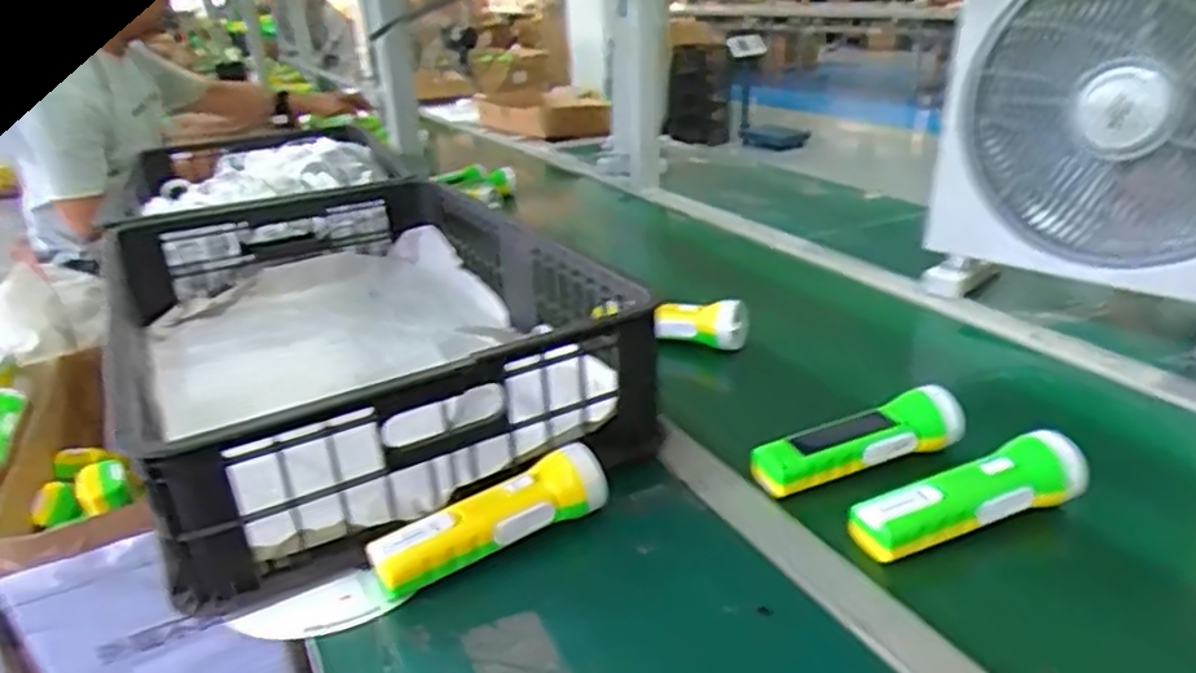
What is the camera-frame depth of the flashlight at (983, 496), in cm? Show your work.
Edges: (849, 535), (1084, 455)
Physical span across the line of sight ≈ 18.1 cm
Apparent span = √((1084 - 849)² + (535 - 455)²) = 248 px
Focal length ≈ 810 px
Distance = focal length × physical span / apparent span = 810 × 18.1 / 248 = 59.1 cm
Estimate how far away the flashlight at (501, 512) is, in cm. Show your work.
Edges: (373, 573), (602, 467)
Physical span across the line of sight ≈ 18.2 cm
Apparent span = √((602 - 373)² + (573 - 467)²) = 252 px
Distance = focal length × physical span / apparent span = 810 × 18.2 / 252 = 58.5 cm
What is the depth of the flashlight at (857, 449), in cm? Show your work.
Edges: (752, 477), (962, 408)
Physical span across the line of sight ≈ 18.2 cm
Apparent span = √((962 - 752)² + (477 - 408)²) = 221 px
Distance = focal length × physical span / apparent span = 810 × 18.2 / 221 = 66.7 cm
